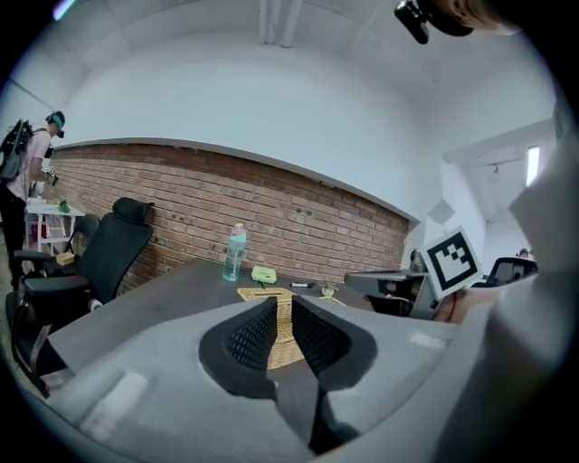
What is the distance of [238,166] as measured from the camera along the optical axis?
812mm

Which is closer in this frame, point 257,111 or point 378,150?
point 257,111

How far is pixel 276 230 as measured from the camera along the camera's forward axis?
2.857ft

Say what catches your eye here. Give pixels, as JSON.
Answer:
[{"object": "wicker box", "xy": [285, 327]}, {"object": "person", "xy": [27, 172]}]

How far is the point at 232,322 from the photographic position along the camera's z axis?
0.068 metres

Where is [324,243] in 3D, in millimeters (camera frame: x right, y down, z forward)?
(246, 97, 939)

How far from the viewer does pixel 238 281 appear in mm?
619

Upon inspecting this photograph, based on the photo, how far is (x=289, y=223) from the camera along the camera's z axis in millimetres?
888

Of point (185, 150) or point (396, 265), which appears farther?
point (396, 265)

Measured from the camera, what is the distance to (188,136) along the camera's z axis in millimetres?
616

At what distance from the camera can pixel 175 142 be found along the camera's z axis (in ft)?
2.073

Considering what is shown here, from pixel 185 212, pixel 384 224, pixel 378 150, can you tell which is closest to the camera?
pixel 185 212

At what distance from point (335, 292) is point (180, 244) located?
1.022 meters

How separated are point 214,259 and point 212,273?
19.7 cm

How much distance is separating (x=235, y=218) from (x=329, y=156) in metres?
0.712

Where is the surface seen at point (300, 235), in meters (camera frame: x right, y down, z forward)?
(0.076, 0.038, 0.904)

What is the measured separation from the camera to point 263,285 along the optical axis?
2.161 feet

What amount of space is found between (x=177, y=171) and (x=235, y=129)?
1.586 ft
